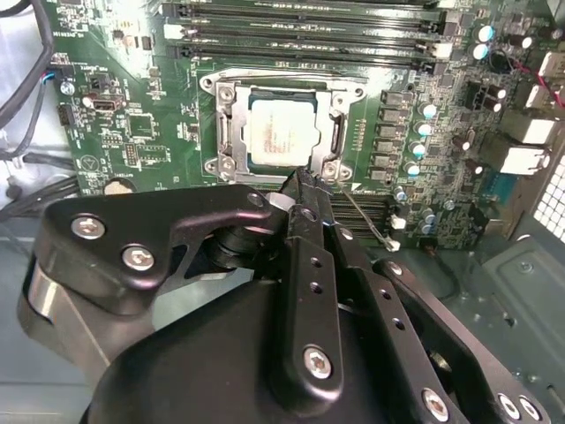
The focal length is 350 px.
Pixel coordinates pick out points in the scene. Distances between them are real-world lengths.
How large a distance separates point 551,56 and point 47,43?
0.28m

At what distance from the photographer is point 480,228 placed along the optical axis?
0.26 m

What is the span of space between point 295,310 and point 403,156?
19.5cm

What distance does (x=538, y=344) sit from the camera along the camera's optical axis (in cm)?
18.1

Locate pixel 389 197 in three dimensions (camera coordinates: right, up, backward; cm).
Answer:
(7.9, 0.9, -25.4)

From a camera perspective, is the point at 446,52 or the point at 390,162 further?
the point at 390,162

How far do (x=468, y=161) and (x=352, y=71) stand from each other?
103 millimetres

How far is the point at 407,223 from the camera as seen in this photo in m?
0.27

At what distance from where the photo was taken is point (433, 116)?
226 millimetres

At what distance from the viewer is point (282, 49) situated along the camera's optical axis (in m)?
0.20

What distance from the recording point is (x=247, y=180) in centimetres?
24.7

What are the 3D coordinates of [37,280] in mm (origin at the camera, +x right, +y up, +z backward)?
(-49, -14, -70)

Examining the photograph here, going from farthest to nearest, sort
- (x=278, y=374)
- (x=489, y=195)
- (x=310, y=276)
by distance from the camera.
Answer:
(x=489, y=195)
(x=310, y=276)
(x=278, y=374)

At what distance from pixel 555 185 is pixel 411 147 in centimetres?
8.5

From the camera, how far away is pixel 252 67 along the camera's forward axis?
8.22 inches

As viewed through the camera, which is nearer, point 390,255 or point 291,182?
point 291,182

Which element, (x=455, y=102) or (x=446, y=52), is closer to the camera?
(x=446, y=52)

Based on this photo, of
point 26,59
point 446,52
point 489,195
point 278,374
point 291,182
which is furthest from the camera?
point 489,195

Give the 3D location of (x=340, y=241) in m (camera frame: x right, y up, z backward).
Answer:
(0.020, -0.010, -0.117)

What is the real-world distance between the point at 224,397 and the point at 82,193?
243mm

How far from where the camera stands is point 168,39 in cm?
18.7

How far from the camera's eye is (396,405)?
65mm

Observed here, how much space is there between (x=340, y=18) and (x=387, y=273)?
153 millimetres
